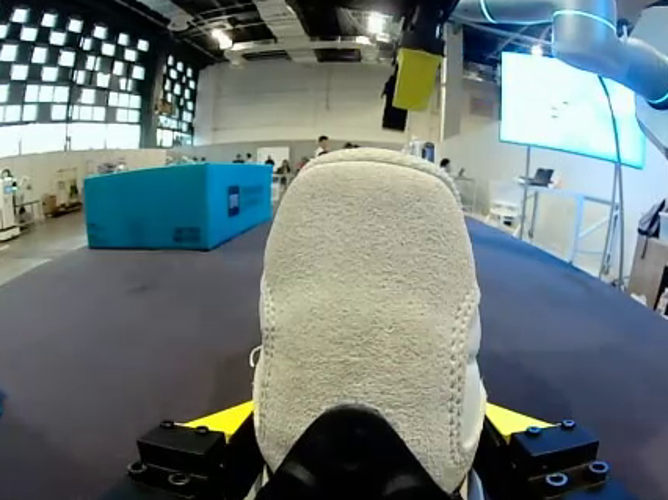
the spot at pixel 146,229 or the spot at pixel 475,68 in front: The spot at pixel 146,229
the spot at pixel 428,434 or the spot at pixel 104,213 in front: The spot at pixel 428,434
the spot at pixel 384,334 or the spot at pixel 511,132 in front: The spot at pixel 384,334
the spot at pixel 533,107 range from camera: 165.9 cm
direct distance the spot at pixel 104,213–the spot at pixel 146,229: 11.2 cm
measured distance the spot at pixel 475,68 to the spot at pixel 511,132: 498.5 cm
